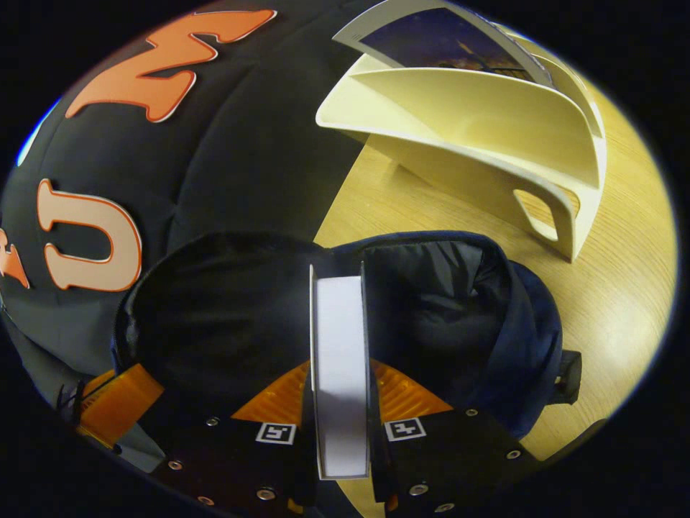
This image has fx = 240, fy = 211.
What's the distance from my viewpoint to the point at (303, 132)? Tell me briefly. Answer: The depth of the point at (303, 132) is 36.0 cm.
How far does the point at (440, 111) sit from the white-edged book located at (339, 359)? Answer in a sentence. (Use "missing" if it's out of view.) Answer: The Euclidean distance from the white-edged book located at (339, 359) to the point at (440, 111) measures 32.4 cm.
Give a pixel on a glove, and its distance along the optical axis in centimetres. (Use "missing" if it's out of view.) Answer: missing
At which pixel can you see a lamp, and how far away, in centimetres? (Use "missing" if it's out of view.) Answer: missing
